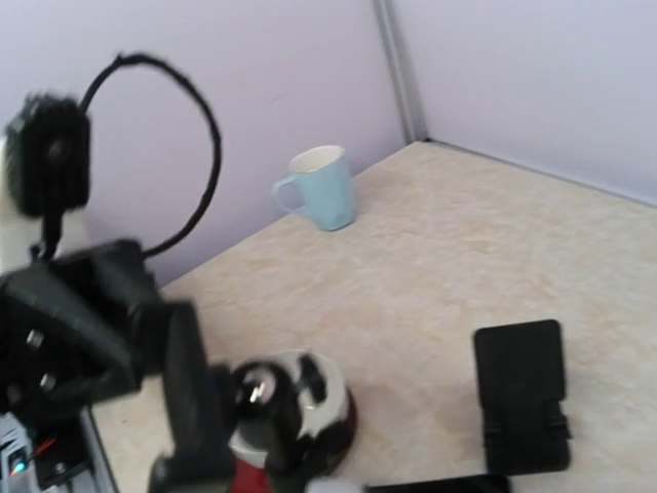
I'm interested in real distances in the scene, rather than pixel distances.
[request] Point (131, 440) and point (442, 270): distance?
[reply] Approximately 0.418 m.
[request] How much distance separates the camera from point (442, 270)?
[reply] Approximately 0.640 m.
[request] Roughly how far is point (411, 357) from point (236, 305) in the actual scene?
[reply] Approximately 0.272 m.
